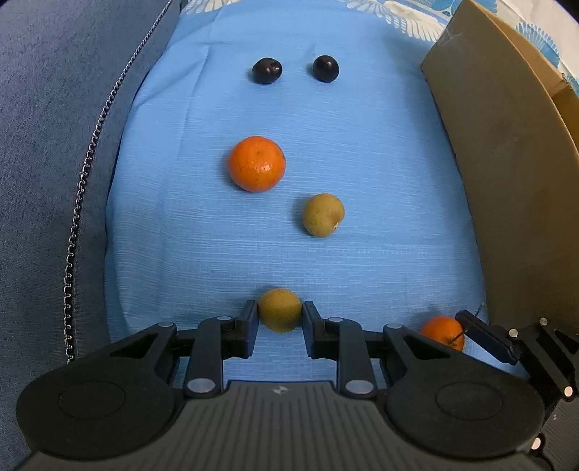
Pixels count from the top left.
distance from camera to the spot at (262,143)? 6.6 inches.
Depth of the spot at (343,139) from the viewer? 8.5 inches.
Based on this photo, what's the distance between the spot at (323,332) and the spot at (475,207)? 8.3 inches.
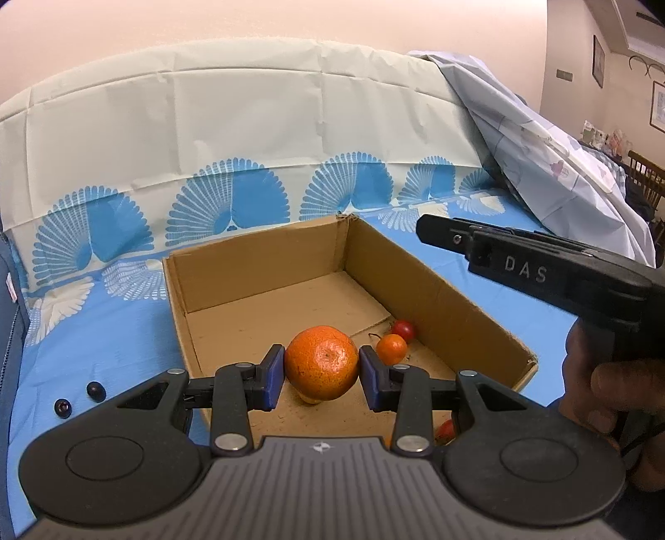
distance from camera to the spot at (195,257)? 14.5 inches.
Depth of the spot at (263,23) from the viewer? 22.5 inches.
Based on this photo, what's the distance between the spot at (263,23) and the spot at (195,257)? 25.3 inches.
